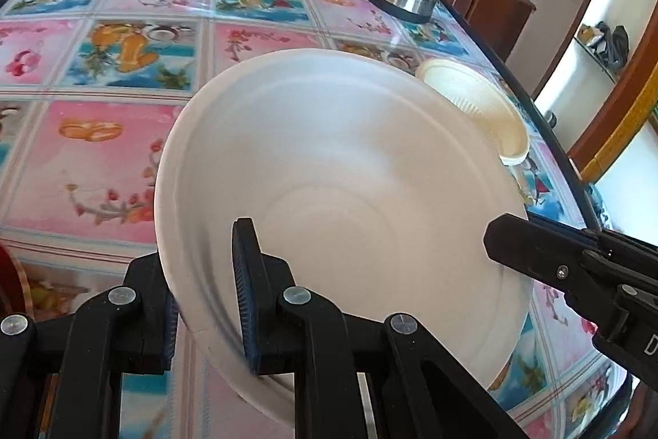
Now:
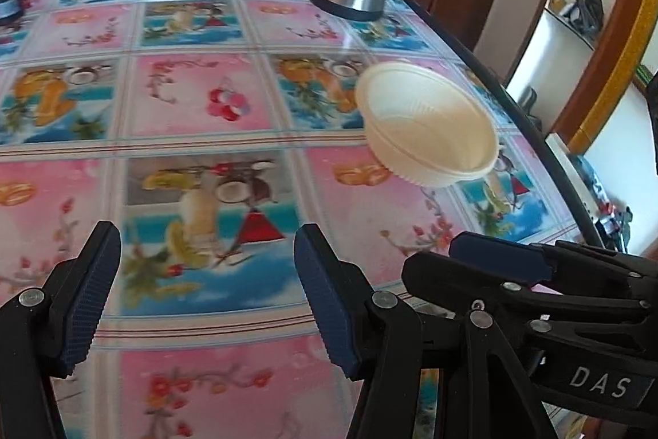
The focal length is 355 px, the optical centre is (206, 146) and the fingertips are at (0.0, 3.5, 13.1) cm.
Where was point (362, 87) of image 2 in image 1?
[418, 77]
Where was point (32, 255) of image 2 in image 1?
[120, 189]
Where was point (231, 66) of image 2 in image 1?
[301, 43]
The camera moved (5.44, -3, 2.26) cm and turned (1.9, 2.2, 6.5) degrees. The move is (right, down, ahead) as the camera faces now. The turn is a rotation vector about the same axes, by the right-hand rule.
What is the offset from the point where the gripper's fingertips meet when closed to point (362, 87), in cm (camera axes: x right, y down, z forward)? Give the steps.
In image 1: (418, 77)
Lens distortion: too large to triangulate
Estimated depth ≈ 27.3 cm
Right of the camera ≈ 13.1 cm
Down from the camera ≈ -4.9 cm
From the fingertips = (right, down, depth) - fingertips = (13.1, -4.9, 27.3) - (0.0, 3.5, 13.1) = (13.1, -8.4, 14.2) cm
Would the fingertips close on that exact spot? no
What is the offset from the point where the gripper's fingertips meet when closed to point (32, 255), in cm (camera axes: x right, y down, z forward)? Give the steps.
In image 1: (120, 189)
Lens distortion: too large to triangulate
Estimated depth ≈ 21.3 cm
Right of the camera ≈ -11.8 cm
Down from the camera ≈ 7.4 cm
From the fingertips = (right, down, depth) - fingertips = (-11.8, 7.4, 21.3) - (0.0, 3.5, 13.1) = (-11.8, 3.9, 8.2) cm
Would the fingertips close on that exact spot? no
